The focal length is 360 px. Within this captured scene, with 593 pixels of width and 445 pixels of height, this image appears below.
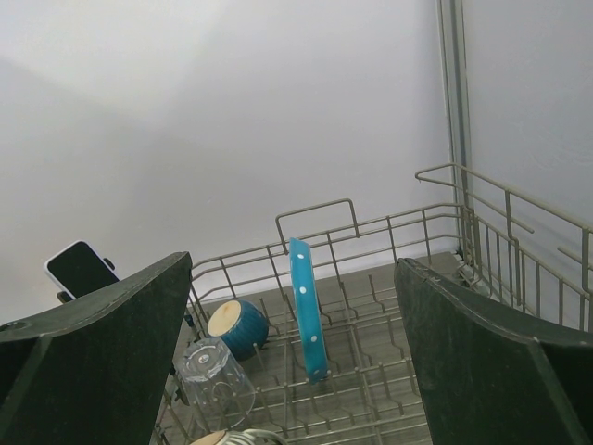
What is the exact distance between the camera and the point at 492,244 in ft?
2.01

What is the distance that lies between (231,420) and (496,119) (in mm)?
583

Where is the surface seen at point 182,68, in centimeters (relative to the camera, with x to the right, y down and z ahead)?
(-21.0, -28.1, 65.9)

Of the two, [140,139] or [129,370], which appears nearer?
[129,370]

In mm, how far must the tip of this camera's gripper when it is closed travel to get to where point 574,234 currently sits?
439

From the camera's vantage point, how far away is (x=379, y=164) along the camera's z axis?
0.73 meters

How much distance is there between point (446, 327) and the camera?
98 mm

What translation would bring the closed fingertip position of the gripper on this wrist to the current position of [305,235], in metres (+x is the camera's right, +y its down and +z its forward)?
(0.019, 0.012, 0.643)

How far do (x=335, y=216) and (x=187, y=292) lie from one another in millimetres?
642

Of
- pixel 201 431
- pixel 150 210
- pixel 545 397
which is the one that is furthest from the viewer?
pixel 150 210

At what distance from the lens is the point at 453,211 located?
2.531 feet

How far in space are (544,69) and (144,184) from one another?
0.70 m

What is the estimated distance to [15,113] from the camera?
0.69 metres

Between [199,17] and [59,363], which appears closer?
[59,363]

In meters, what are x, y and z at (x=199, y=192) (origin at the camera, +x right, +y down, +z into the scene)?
(-0.204, -0.062, 0.754)

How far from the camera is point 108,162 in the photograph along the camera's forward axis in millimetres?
728

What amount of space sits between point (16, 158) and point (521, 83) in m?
0.90

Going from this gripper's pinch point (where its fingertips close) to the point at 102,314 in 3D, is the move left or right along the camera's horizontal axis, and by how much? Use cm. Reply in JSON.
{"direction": "left", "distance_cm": 4.3}

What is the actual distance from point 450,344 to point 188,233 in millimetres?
750

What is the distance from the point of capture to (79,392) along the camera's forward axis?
76 mm

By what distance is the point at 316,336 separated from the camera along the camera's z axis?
41.0 centimetres

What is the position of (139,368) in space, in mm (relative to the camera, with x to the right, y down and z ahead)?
(-46, 42, 103)

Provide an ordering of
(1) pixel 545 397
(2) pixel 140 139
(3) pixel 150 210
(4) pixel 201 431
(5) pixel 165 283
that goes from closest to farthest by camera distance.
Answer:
(1) pixel 545 397, (5) pixel 165 283, (4) pixel 201 431, (2) pixel 140 139, (3) pixel 150 210

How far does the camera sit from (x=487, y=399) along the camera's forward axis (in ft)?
0.25

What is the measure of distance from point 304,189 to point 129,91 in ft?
1.25

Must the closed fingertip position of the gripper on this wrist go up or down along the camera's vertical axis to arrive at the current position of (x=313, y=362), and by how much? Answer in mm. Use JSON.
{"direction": "down", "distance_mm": 146}

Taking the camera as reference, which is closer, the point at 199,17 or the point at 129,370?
the point at 129,370
